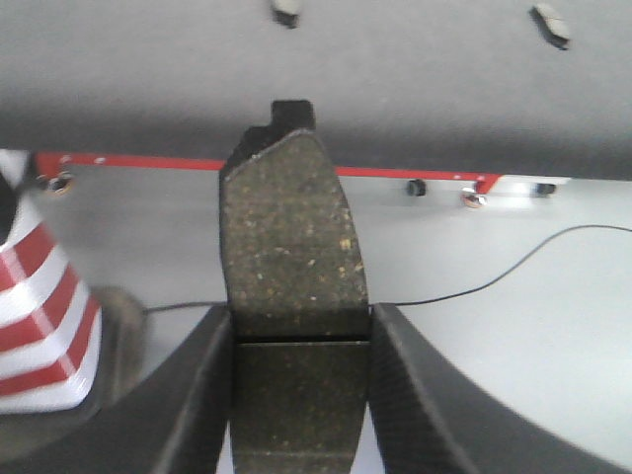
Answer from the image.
In terms of distance to the camera, between the point at x=522, y=230 and the point at x=198, y=265 the larger belongs to the point at x=522, y=230.
Between the point at x=488, y=195 and the point at x=281, y=105, the one more in the foreground is the point at x=281, y=105.
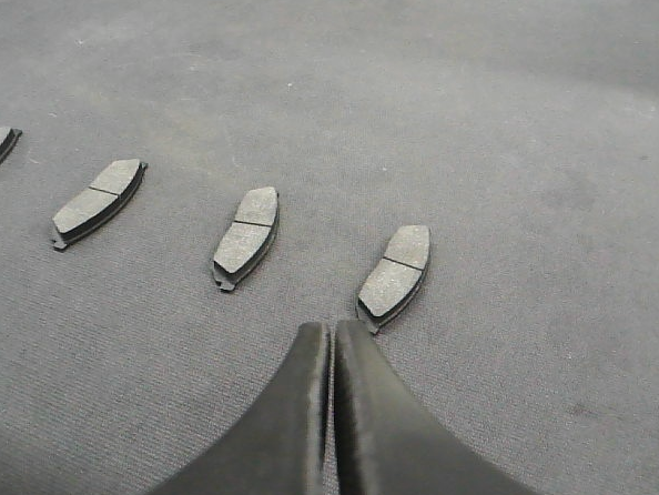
In terms of distance to the camera, between the point at x=316, y=288 and the point at x=398, y=88 the larger belongs to the point at x=398, y=88.
Between the point at x=323, y=420 and the point at x=255, y=370, the one more in the foreground is the point at x=323, y=420.
